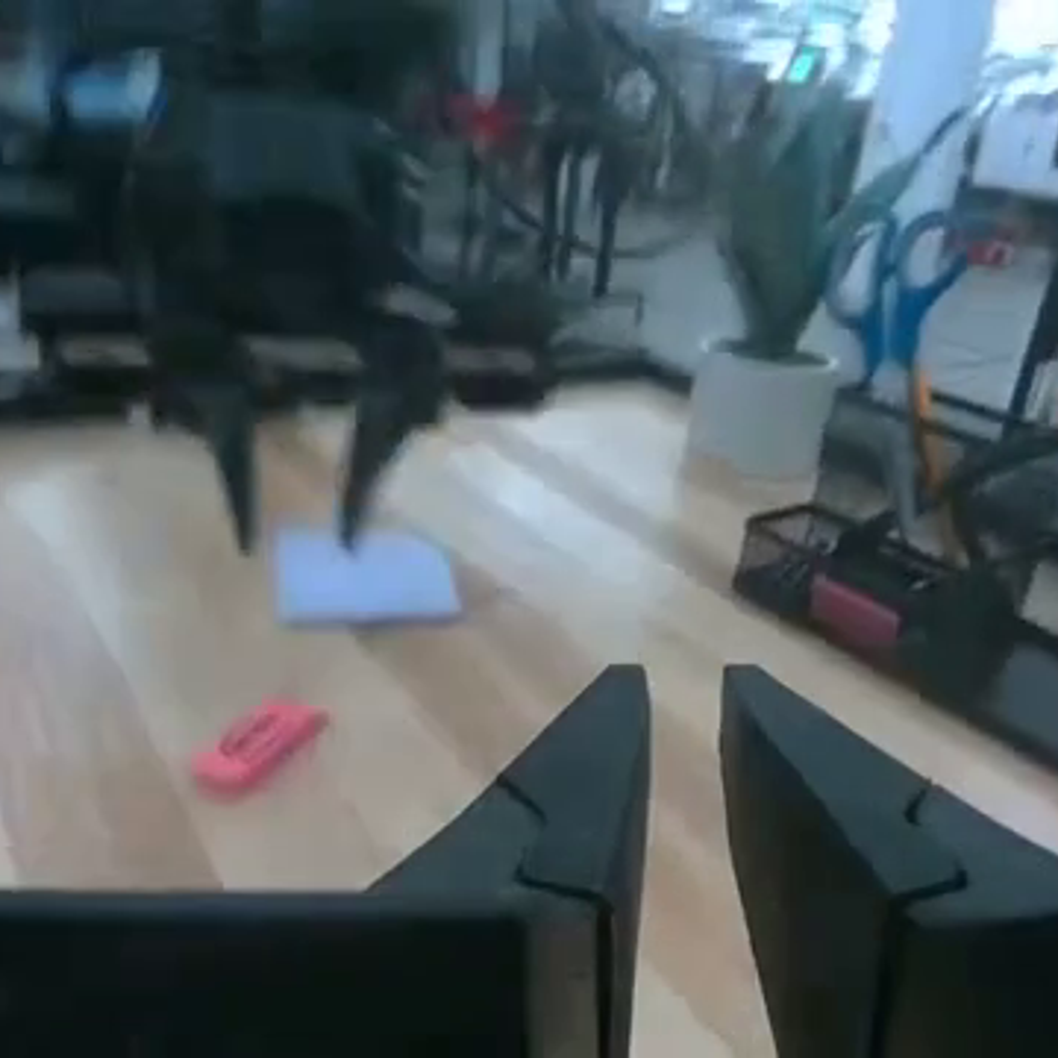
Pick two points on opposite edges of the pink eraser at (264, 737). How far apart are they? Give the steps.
Real size ≈ 4.3 cm
Opposite edges: (206, 787), (303, 706)
Size in the image = √((303 - 206)² + (787 - 706)²) = 126 px
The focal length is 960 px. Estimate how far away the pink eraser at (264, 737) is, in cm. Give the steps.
Depth = focal length × real size / size in the image = 960 × 4.3 / 126 = 32.8 cm
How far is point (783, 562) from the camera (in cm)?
45.2
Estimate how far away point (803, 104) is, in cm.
56.3
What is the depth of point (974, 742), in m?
0.379
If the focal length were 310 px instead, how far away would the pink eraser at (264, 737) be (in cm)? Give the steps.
Depth = focal length × real size / size in the image = 310 × 4.3 / 126 = 10.6 cm
